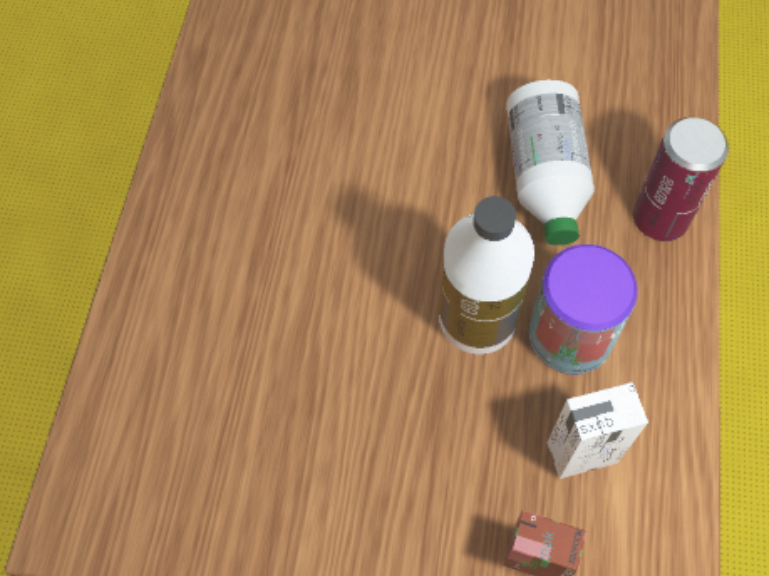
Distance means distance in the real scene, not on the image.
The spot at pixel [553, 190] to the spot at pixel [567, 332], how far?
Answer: About 5.8 in
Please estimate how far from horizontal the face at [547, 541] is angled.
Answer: About 0°
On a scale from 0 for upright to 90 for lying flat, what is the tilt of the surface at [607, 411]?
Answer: About 90°
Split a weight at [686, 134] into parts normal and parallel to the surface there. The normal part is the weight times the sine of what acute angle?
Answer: About 90°
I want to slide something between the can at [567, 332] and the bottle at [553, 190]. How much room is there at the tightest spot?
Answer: About 1.7 in
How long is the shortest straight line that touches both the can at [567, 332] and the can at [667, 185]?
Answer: About 3.4 in
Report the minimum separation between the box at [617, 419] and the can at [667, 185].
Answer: About 7.3 in
